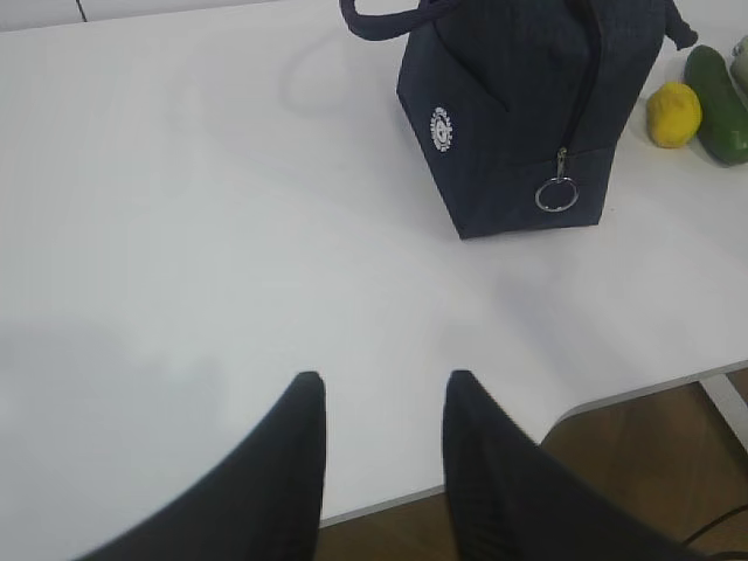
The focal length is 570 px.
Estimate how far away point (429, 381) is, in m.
0.35
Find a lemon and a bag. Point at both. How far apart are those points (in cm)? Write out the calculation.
Lemon: at (676, 113), depth ≈ 46.8 cm
Bag: at (514, 105), depth ≈ 34.5 cm
Gap across the image ≈ 16.2 cm
Depth gap = 46.8 - 34.5 = 12.3 cm
Distance = √(gap across the image² + depth gap²) = √(16.2² + 12.3²) = 20.3 cm
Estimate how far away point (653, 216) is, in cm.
44.5
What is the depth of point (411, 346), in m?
0.37
